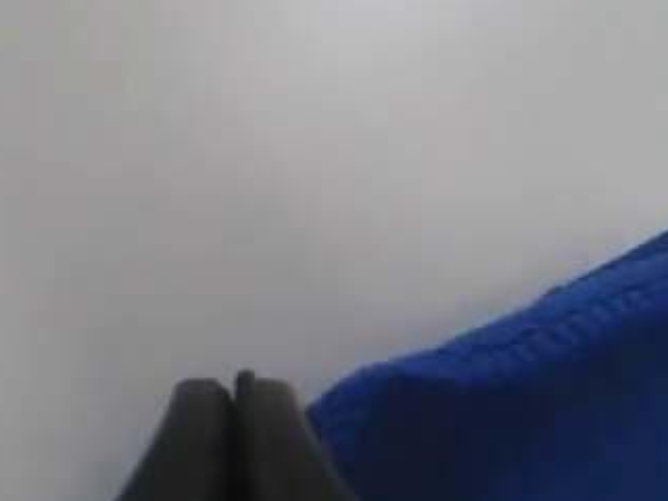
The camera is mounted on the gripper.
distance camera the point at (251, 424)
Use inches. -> Approximately 4.1 inches.
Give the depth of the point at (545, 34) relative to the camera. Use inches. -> Approximately 9.9 inches.
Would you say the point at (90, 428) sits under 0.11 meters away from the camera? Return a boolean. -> False
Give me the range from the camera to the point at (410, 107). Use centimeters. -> Approximately 22.6 centimeters.
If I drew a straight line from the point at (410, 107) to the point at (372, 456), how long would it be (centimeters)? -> Approximately 8.0 centimeters.
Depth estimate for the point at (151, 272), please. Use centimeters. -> Approximately 18.7 centimeters.
